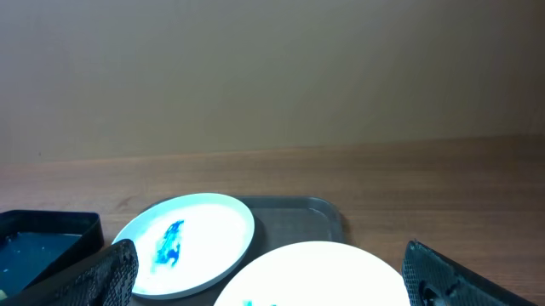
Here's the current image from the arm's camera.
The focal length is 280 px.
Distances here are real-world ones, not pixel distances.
1. Determine the distance from pixel x=242, y=206 to pixel x=354, y=116. Use a full sentence.
A string stretched from pixel x=242, y=206 to pixel x=354, y=116 would measure 33.2 centimeters.
2. Tell me if pixel x=164, y=41 is nearer to the camera than 26 centimeters. (Y/N)
N.
3. What's nearer the camera in this picture, pixel x=321, y=204 or pixel x=354, y=116? Use a full sentence.
Of the two, pixel x=321, y=204 and pixel x=354, y=116, the one nearest the camera is pixel x=321, y=204.
4. Give me the depth of pixel x=25, y=21. Use a full sentence.
In camera coordinates, pixel x=25, y=21 has a depth of 54.7 centimeters.
5. distance from pixel x=162, y=91 to pixel x=321, y=204? Use a full sentence.
The vector from pixel x=162, y=91 to pixel x=321, y=204 has a length of 41.5 centimeters.
6. Estimate the distance that separates pixel x=164, y=41 and pixel x=25, y=21. Use a full sentence.
Taking depth into account, pixel x=164, y=41 and pixel x=25, y=21 are 27.9 centimeters apart.
